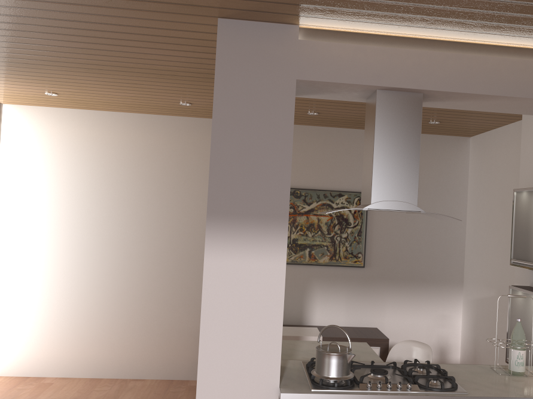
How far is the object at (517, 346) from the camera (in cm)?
305.8
